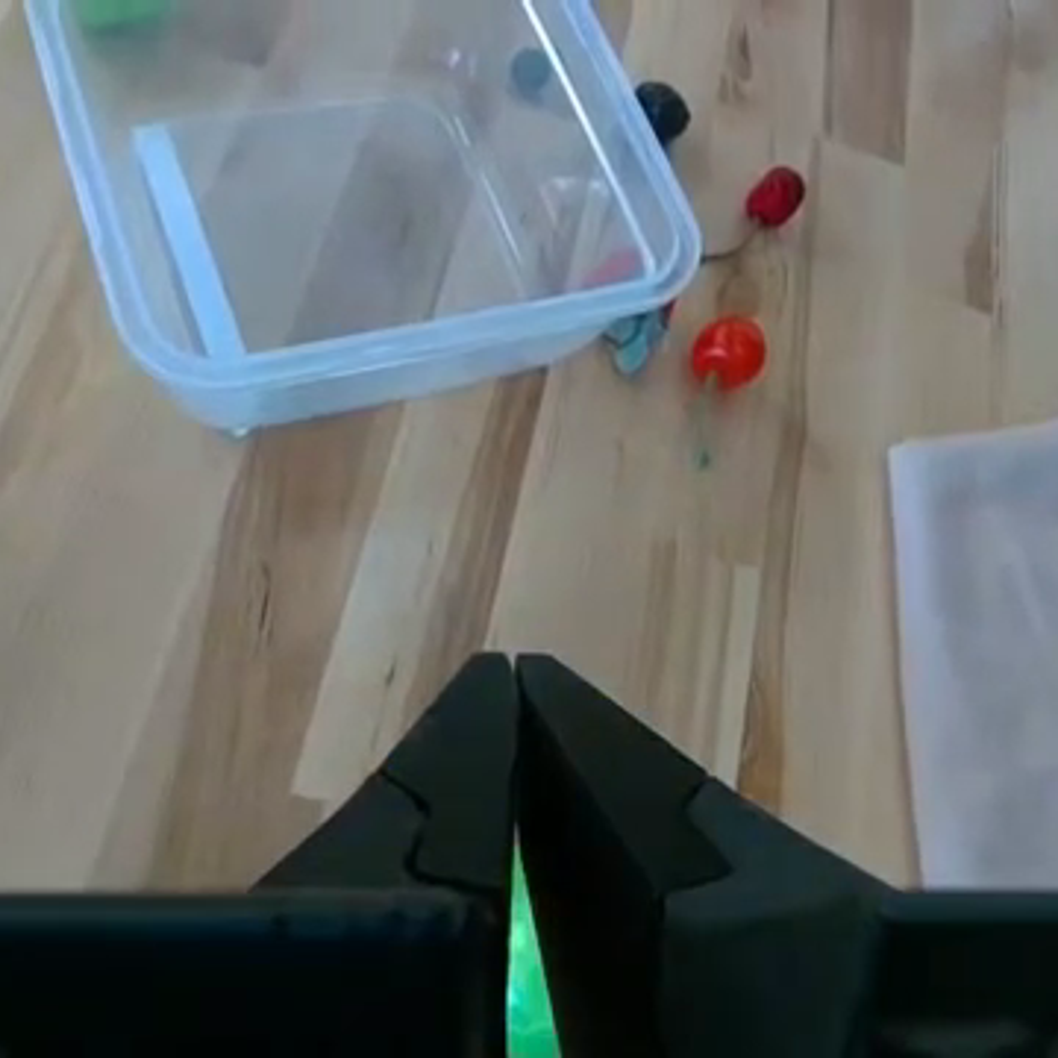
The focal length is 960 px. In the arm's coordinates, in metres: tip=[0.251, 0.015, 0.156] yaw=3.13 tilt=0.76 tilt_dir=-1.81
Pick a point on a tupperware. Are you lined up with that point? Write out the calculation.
Tupperware: pixel (380, 207)
Where the gripper would land if lowered straight down: (355, 834)
Gap right in the picture ≈ 0.002 m
Gap up in the picture ≈ 0.213 m
Picture right, in the arm's axes = (cos(yaw), sin(yaw)) = (cos(3.13), sin(3.13)) = (-1.000, 0.012)
Picture up, in the arm's axes = (-sin(yaw), cos(yaw)) = (-0.012, -1.000)
Move = gap right × picture right + gap up × picture up = 0.002 × (-1.000, 0.012) + 0.213 × (-0.012, -1.000) = (-0.005, -0.213) m
Goal = tip + move = (0.251, 0.015) + (-0.005, -0.213) = (0.246, -0.198) m
Length of the move = √((-0.005)² + (-0.213)²) = 0.213 m
Lined up (within 0.02 m)? 0.213 ≥ 0.02, so no
